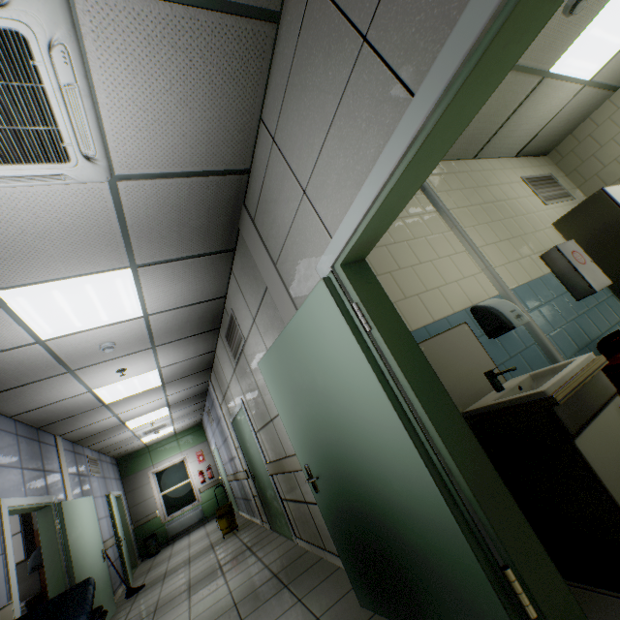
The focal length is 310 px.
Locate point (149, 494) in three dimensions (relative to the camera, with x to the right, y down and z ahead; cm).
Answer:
(-559, 643, 1080)

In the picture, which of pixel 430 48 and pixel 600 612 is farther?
pixel 600 612

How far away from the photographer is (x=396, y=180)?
1323 mm

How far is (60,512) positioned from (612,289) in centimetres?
829

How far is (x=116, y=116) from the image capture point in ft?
5.75

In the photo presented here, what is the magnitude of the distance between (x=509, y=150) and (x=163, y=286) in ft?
15.5

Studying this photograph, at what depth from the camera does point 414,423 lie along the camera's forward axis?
1579mm

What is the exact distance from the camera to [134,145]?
1.93 meters

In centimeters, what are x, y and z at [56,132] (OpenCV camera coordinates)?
(-134, -94, 164)

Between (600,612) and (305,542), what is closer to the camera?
(600,612)

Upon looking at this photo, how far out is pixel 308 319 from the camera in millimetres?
2059

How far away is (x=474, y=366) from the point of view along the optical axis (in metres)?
2.28

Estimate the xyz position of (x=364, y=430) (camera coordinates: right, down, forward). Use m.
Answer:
(0.32, 0.71, 1.82)

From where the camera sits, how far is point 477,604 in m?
1.42

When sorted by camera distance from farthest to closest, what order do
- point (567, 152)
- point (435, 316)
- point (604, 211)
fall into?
point (567, 152) → point (604, 211) → point (435, 316)

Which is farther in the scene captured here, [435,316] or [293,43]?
[435,316]

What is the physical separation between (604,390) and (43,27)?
10.6ft

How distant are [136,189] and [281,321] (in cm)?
150

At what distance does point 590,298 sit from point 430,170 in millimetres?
3145

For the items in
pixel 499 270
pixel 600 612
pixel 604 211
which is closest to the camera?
pixel 600 612

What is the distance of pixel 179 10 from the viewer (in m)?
1.48

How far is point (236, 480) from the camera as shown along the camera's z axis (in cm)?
812

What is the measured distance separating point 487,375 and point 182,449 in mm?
12391
